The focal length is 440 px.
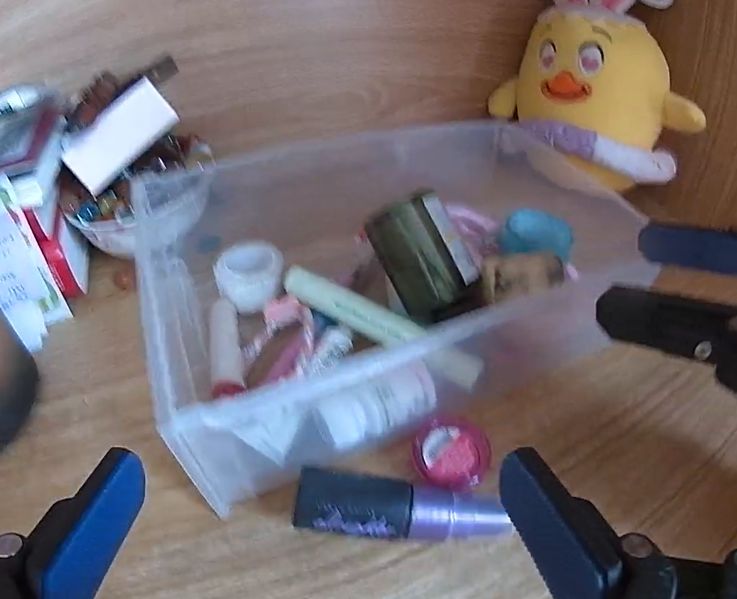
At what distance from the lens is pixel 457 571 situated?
6.03 inches

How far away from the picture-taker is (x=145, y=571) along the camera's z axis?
0.141 meters

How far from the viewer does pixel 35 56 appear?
21.2 cm

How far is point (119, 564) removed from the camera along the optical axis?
0.141 meters

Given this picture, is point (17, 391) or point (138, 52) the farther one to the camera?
point (138, 52)

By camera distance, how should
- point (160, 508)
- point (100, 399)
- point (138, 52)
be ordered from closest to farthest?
point (160, 508) → point (100, 399) → point (138, 52)

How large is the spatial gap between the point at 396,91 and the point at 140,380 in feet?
1.045

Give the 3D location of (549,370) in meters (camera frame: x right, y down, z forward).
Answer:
(0.101, 0.038, 0.229)

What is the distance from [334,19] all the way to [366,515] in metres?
0.342

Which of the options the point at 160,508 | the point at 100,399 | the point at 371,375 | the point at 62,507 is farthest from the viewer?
the point at 100,399

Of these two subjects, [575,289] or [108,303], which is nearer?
[575,289]

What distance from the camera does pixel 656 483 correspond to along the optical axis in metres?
0.180

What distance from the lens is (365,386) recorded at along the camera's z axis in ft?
0.477

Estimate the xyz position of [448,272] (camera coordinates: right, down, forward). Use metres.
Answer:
(0.036, -0.012, 0.198)

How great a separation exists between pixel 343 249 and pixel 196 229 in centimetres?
9.7

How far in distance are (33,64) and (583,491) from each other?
1.402 ft

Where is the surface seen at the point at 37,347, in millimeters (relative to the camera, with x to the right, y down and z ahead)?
(-208, 28, 222)

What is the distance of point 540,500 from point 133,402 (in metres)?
0.198

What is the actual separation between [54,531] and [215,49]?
1.066ft

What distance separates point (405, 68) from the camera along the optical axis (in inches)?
14.14

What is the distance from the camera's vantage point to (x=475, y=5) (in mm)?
339

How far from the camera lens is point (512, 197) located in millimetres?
318

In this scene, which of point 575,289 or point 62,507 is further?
point 575,289
